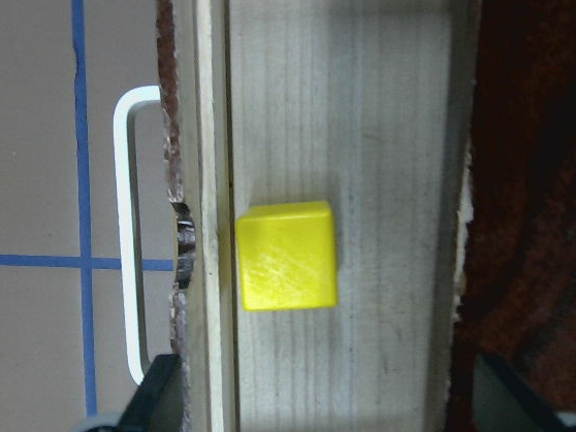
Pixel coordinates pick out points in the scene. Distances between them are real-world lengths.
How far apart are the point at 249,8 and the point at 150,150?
0.177 metres

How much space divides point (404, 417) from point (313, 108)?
0.202 meters

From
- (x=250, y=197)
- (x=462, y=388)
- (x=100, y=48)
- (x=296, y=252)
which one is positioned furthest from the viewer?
(x=100, y=48)

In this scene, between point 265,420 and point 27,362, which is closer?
point 265,420

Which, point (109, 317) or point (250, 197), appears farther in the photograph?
point (109, 317)

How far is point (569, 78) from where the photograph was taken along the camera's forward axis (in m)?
0.191

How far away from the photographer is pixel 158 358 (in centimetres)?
13.4

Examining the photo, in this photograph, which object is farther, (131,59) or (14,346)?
(14,346)

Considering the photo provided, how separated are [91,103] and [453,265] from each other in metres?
0.332

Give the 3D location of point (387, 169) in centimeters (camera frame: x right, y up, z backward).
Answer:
(5.9, 2.7, -28.5)

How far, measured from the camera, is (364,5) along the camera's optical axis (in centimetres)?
27.4

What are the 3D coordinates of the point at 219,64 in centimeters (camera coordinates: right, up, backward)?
(-3.8, 8.4, -26.5)

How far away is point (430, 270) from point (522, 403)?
181mm

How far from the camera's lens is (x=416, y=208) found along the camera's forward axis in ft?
0.942

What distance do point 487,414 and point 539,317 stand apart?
0.300 feet

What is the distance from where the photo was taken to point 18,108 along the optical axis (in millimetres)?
410

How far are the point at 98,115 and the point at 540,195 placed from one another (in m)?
0.347

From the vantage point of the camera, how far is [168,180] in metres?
0.227

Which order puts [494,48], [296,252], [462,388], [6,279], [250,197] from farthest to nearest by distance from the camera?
[6,279], [250,197], [296,252], [462,388], [494,48]

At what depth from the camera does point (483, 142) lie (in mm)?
196

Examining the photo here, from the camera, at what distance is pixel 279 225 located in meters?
0.244

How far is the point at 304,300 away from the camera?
0.248 meters

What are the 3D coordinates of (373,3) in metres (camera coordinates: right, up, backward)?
(0.048, 0.121, -0.273)
